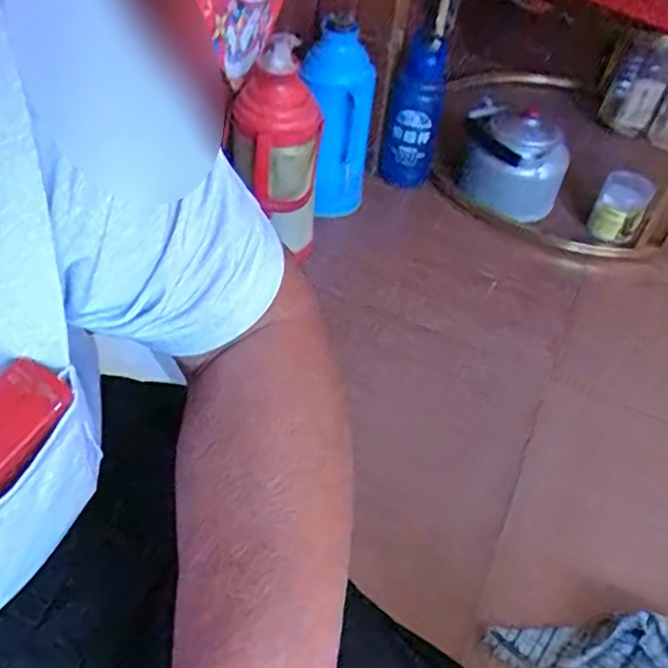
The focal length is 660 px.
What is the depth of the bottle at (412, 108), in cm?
132.9
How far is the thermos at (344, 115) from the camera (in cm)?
125.3
